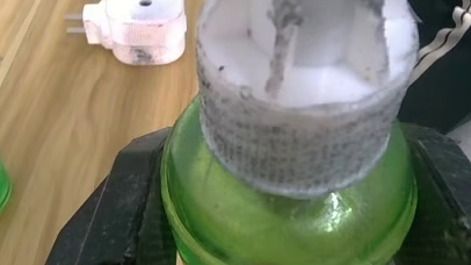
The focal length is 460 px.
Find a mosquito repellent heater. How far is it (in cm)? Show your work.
Location: (140, 21)
Endpoints: (82, 21), (186, 21)
Apparent size = 186 − 82 = 104 px
True size ≈ 7.3 cm
Depth = focal length × true size / apparent size = 460 × 7.3 / 104 = 32.3 cm
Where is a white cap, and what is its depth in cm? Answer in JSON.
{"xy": [306, 4], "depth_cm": 5.1}
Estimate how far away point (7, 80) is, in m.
0.315
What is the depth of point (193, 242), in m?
0.067
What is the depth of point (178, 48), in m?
0.337
